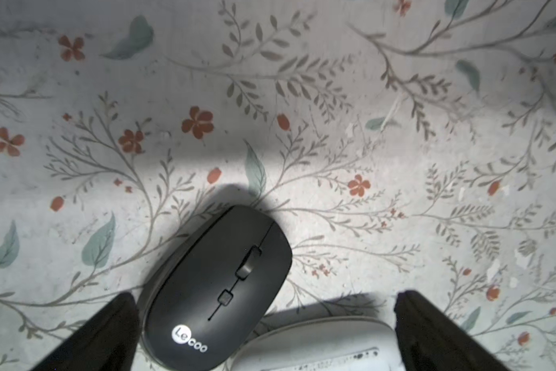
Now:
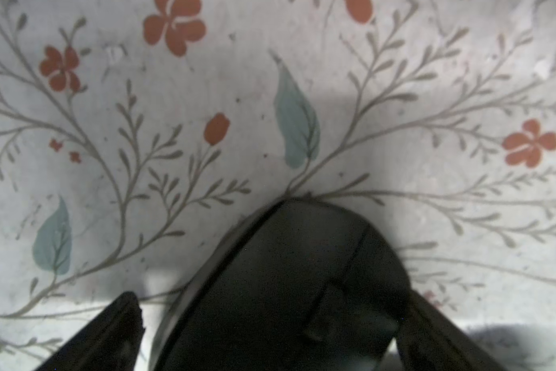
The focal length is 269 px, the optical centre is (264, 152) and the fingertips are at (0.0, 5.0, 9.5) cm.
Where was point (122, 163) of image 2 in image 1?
[157, 193]
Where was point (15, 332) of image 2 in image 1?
[48, 318]
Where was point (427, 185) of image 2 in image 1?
[317, 205]
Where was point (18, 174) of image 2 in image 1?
[87, 199]
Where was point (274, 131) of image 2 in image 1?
[243, 177]
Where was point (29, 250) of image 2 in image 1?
[80, 251]
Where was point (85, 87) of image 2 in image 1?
[143, 151]
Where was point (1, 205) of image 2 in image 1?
[68, 220]
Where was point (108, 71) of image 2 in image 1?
[158, 143]
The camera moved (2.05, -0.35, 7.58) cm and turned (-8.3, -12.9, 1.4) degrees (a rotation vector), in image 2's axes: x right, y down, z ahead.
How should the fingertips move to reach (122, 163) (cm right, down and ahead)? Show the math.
In image 1: (157, 193)
Lens distortion: small
With the camera's turn undone = (157, 193) rotated by (8.3, 12.9, -1.4) degrees = (224, 154)
Disparity in x = 224 - 122 = 102 px
Pixels from centre = 224 - 264 = -40 px
Depth = (focal length * move right - pixels from centre * move ahead) / disparity = (269 * 2.05 - (-40) * 7.58) / 102 = (551.45 - (-303.2)) / 102 = 854.65 / 102 = 8.4 cm
Right of the camera = (x - centre x) * depth / focal length = (122 - 264) * 8.4 / 269 = -4.4 cm
Down from the camera = (y - centre y) * depth / focal length = (163 - 152) * 8.4 / 269 = 0.3 cm
Offset = (right, down, depth) - fingertips = (-4.4, 0.3, 8.4) - (0.0, 5.0, 9.5) = (-4.4, -4.7, -1.1) cm
Would the fingertips close on that exact spot? no
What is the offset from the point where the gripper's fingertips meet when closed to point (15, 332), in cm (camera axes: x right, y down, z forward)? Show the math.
In image 1: (48, 318)
Lens distortion: small
With the camera's turn undone = (48, 318) rotated by (8.3, 12.9, -1.4) degrees = (147, 255)
Disparity in x = 147 - 15 = 132 px
Pixels from centre = 147 - 264 = -117 px
Depth = (focal length * move right - pixels from centre * move ahead) / disparity = (269 * 2.05 - (-117) * 7.58) / 132 = (551.45 - (-886.86)) / 132 = 1438.31 / 132 = 10.9 cm
Right of the camera ≈ -10.1 cm
Down from the camera ≈ 6.9 cm
Offset = (right, down, depth) - fingertips = (-10.1, 6.9, 10.9) - (0.0, 5.0, 9.5) = (-10.1, 1.9, 1.4) cm
Would the fingertips close on that exact spot? no
